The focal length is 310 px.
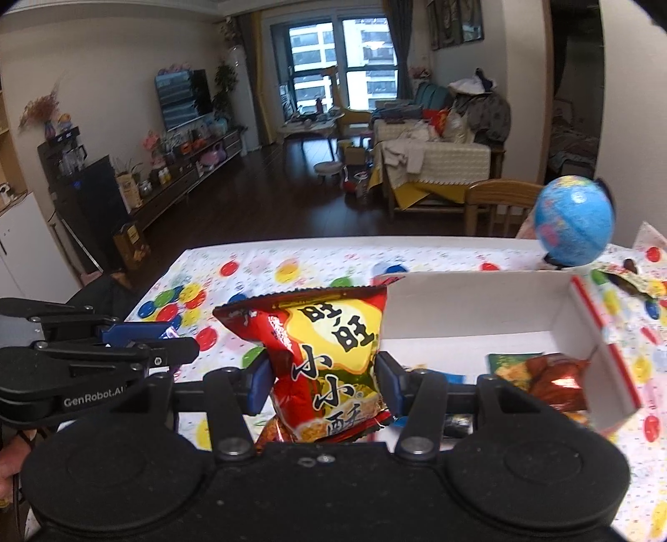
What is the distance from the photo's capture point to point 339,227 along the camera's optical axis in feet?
7.11

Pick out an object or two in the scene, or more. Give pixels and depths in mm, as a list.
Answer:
- white-lined box (479, 308): 367 mm
- blue globe (573, 222): 314 mm

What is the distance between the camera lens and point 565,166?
2.32m

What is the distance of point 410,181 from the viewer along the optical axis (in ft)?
6.22

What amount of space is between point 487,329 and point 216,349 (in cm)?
38.9

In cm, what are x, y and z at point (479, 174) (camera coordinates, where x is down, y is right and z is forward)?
(-69.5, 96.8, 172.8)

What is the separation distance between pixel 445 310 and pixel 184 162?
10.819ft

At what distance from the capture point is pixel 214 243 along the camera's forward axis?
7.271 feet

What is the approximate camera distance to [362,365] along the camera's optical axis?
12.5cm

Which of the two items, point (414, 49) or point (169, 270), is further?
point (414, 49)

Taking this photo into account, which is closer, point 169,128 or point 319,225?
point 319,225

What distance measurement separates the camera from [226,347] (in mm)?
436

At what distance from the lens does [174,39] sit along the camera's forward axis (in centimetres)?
252.0

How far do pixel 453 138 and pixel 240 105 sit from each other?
11.402 ft

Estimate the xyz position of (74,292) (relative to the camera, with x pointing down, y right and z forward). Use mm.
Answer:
(59, -1697, 1572)

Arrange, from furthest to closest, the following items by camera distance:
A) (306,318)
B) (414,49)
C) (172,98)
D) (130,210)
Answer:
(414,49) → (172,98) → (130,210) → (306,318)

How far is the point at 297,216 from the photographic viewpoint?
2.38 metres

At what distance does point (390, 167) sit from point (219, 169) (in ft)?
9.21
